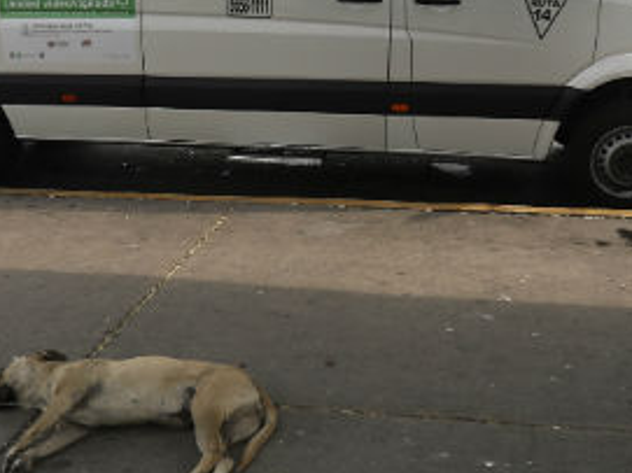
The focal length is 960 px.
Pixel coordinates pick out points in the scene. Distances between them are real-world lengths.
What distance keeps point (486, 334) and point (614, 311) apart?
2.13 ft

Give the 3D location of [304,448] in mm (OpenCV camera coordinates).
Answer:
(-44, 686, 3180)

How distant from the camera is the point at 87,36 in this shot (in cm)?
604

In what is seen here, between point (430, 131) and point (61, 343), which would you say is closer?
point (61, 343)

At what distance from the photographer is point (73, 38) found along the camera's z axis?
6064 millimetres

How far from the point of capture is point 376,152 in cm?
607

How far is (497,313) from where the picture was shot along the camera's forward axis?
4273 mm

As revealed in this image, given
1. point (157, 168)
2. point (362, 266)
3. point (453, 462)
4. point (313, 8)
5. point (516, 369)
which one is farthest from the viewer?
point (157, 168)

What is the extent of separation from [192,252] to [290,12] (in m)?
1.72

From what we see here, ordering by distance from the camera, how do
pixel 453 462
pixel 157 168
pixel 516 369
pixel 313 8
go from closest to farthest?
pixel 453 462 < pixel 516 369 < pixel 313 8 < pixel 157 168

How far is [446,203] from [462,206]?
19cm

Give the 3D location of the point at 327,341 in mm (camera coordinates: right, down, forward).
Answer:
(42, 427, 4000)

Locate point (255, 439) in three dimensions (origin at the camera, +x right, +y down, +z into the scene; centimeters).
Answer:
(-20, 65, 312)

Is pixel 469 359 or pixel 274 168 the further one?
pixel 274 168

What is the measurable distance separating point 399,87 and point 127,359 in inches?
117

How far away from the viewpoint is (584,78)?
569cm

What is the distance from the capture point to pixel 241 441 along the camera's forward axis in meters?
3.16

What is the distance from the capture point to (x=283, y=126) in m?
6.05

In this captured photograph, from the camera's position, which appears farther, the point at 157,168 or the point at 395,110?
the point at 157,168

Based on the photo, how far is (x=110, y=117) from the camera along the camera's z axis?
620 cm

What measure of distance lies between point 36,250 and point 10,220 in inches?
26.7

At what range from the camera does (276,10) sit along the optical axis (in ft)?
19.1

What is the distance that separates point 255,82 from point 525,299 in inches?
93.2
